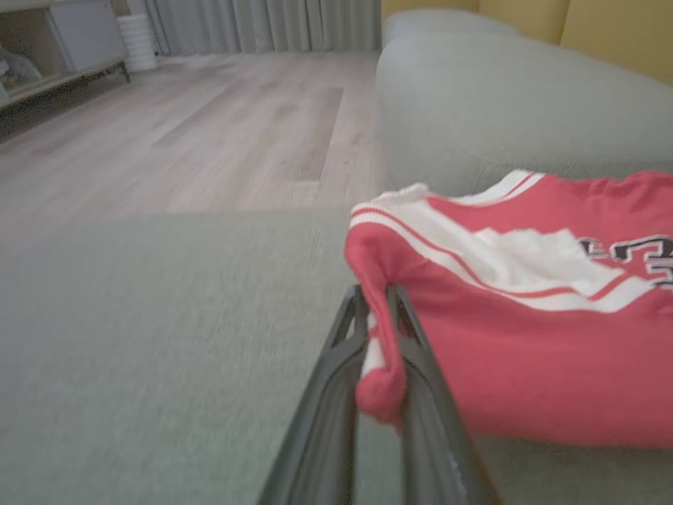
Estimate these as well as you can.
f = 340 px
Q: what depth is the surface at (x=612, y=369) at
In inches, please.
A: 4.4 in
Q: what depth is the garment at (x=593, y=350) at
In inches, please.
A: 4.7 in
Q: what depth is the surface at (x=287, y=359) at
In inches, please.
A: 6.2 in
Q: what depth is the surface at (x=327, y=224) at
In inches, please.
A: 10.2 in
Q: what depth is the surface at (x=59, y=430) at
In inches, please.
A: 5.7 in
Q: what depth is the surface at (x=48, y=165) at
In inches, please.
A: 53.9 in
